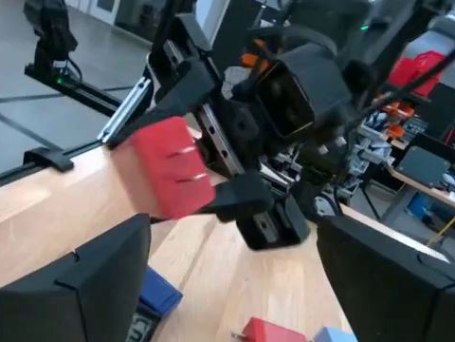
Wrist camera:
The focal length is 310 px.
Lining my fingers up with the red block seen at 157,161 takes a sideways move of 3 centimetres to the left.
From the hand camera's perspective, the red block seen at 157,161 is offset from the gripper centerline by 1 centimetre up.
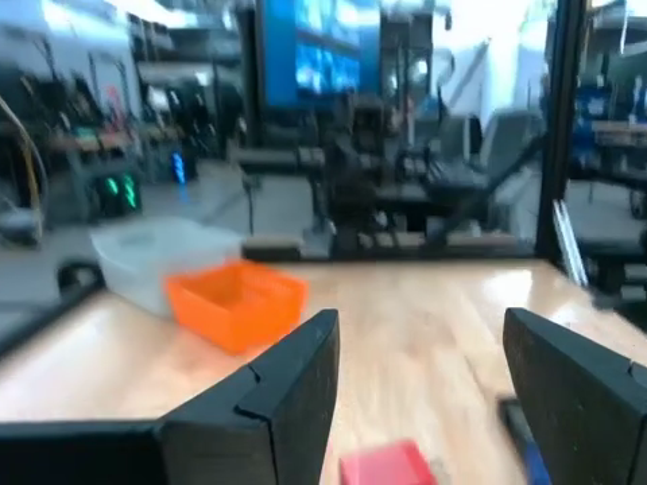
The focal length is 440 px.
From the hand camera's perspective, the red charger block is offset from the gripper centerline by 18 centimetres down.
